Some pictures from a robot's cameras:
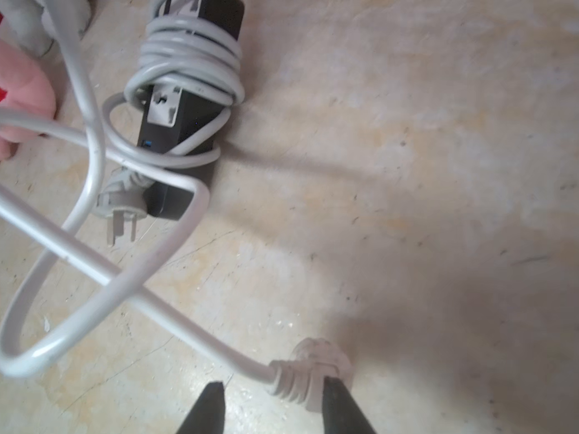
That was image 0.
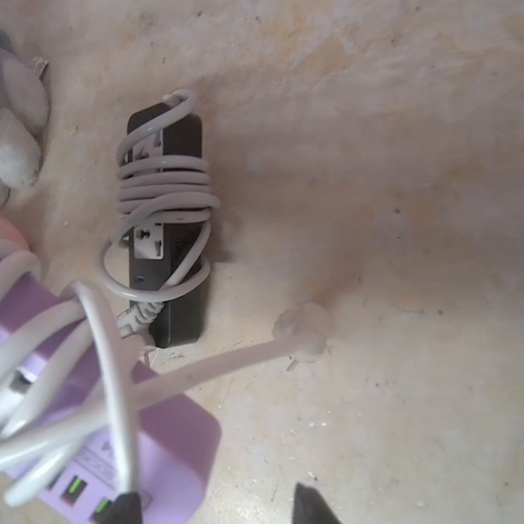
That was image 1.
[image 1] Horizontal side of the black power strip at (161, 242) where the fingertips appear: right
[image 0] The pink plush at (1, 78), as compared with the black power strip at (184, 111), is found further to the left in the image.
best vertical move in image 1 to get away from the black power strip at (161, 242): down
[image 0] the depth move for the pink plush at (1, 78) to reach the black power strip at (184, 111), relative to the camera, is closer
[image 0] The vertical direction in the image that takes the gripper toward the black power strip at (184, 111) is up.
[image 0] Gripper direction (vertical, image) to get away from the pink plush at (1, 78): down.
